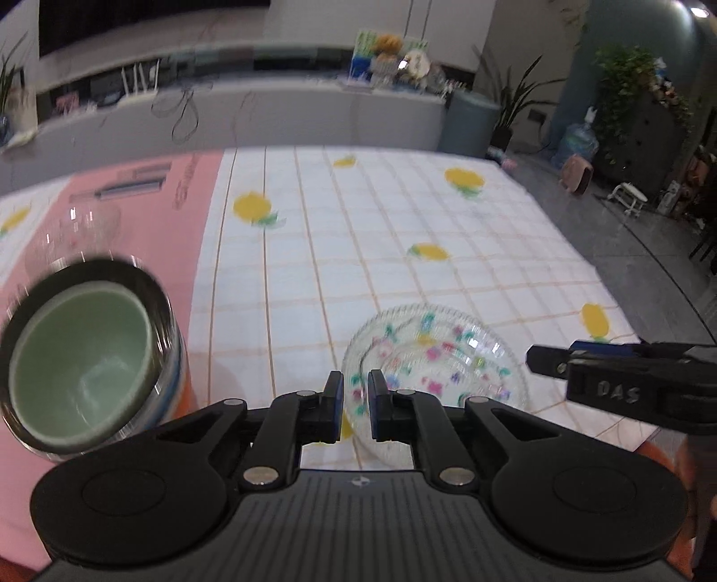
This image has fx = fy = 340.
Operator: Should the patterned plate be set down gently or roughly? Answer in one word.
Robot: Gently
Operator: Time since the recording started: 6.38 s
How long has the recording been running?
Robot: 6.38 seconds
Operator: If I'm looking through this camera, how far away is the spot at pixel [502, 289], in inches? Leave out the unit.
Robot: 13.8
Operator: what depth is the pink mat at [148, 250] at
(Unit: inches) Leave out the unit.
Robot: 12.2
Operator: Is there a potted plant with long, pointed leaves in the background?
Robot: Yes, a plant with long, pointed leaves stands near the far counter.
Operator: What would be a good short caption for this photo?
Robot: A gripper reaches towards a colourful patterned plate on a table with a fruit-print cloth.
